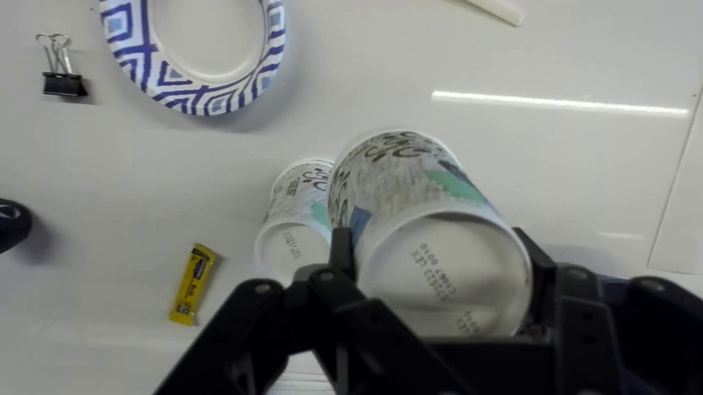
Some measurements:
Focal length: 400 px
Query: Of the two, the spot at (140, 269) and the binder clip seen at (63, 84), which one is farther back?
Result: The spot at (140, 269)
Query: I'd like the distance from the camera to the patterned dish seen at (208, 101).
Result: Around 352 millimeters
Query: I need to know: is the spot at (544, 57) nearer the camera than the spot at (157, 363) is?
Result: Yes
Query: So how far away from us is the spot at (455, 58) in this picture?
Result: Around 357 millimeters
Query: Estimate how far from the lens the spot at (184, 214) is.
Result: Around 429 millimeters
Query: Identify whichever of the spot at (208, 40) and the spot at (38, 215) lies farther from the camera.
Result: The spot at (38, 215)
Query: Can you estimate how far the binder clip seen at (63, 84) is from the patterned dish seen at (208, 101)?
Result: Around 145 millimeters
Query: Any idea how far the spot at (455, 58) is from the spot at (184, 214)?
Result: Around 313 millimeters
